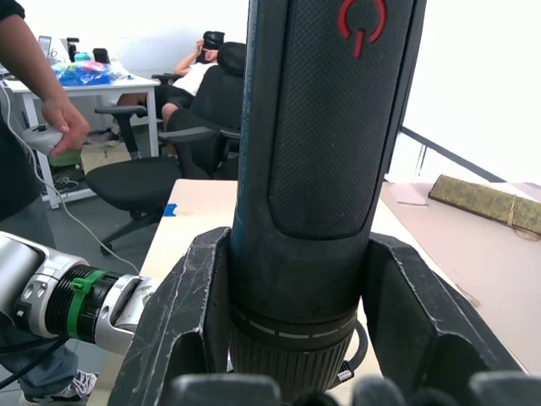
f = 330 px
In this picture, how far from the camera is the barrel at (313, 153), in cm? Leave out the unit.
6.5
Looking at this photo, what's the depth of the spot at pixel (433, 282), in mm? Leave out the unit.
66
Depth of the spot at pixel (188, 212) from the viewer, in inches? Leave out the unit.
21.1
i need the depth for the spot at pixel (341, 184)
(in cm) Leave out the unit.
6.9
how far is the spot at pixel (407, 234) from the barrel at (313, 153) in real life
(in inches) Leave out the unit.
20.7
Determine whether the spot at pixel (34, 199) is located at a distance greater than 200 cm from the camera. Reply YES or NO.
NO.
